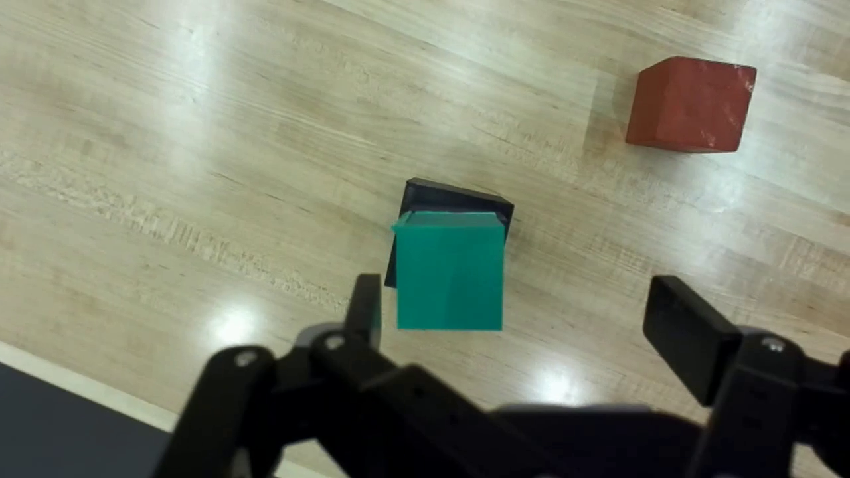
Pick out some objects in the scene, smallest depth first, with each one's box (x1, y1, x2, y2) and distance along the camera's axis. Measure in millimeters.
- red cube: [626, 56, 756, 152]; 290 mm
- black block: [384, 178, 514, 288]; 292 mm

